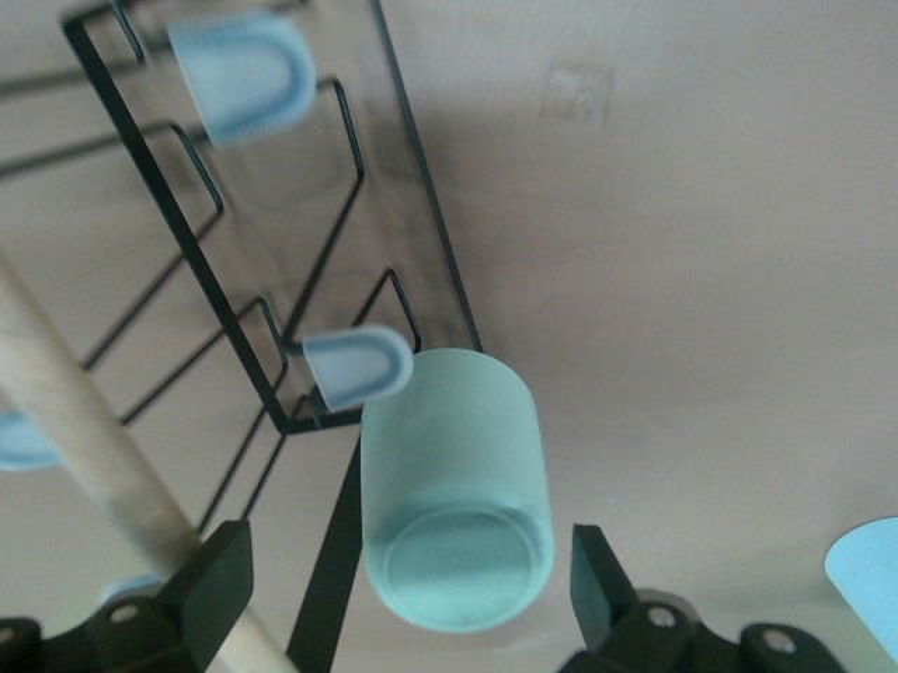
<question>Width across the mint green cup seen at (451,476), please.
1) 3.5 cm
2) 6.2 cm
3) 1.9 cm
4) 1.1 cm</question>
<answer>2)</answer>
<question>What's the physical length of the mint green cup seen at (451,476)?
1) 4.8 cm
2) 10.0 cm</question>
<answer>2)</answer>
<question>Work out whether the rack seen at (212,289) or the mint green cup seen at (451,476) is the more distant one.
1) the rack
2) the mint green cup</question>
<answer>1)</answer>
